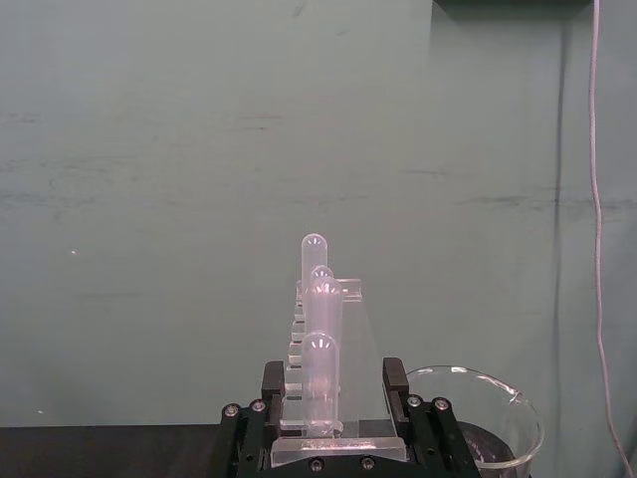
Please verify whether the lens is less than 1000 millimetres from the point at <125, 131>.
Yes
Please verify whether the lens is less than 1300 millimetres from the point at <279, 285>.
Yes
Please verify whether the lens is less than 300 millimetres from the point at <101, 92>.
No
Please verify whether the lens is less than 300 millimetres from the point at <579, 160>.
No
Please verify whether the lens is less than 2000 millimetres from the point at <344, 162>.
Yes
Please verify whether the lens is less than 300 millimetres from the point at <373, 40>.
No
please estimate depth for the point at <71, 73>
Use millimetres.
616
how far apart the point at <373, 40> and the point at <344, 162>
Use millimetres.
195
